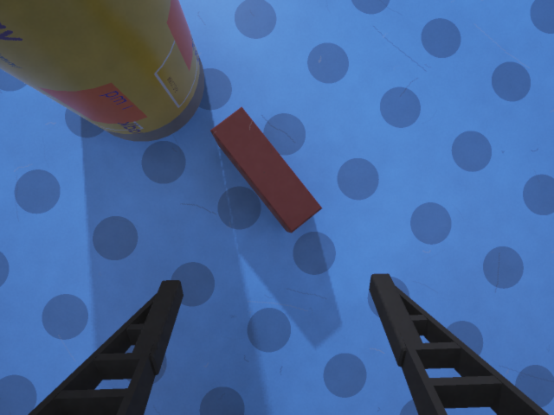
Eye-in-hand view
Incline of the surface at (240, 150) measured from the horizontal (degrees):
0°
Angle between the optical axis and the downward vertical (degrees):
4°
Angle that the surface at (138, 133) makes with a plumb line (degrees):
0°
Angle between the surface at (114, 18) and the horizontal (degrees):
90°
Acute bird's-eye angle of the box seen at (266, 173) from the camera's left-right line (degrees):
52°
